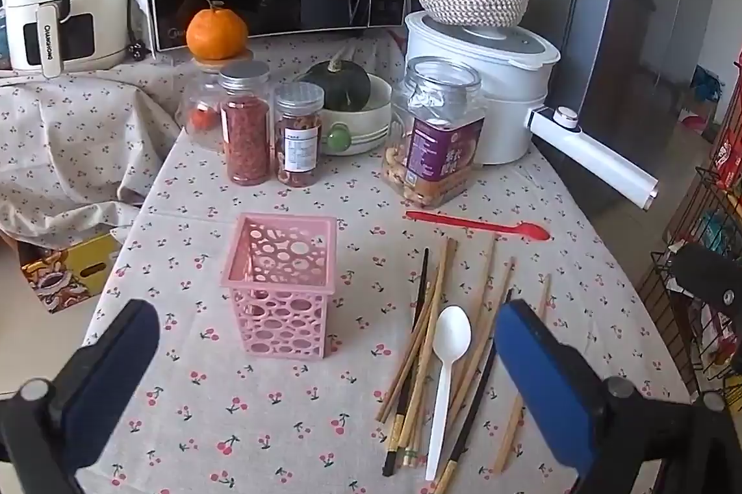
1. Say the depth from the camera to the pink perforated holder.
27.7 cm.
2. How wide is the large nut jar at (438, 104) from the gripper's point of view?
10.7 cm.
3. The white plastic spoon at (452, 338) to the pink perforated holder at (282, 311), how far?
15.8 cm.
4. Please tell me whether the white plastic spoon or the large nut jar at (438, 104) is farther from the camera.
The large nut jar.
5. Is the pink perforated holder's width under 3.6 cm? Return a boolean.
False
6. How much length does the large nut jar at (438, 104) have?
17.9 cm.
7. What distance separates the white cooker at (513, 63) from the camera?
42.8 cm.
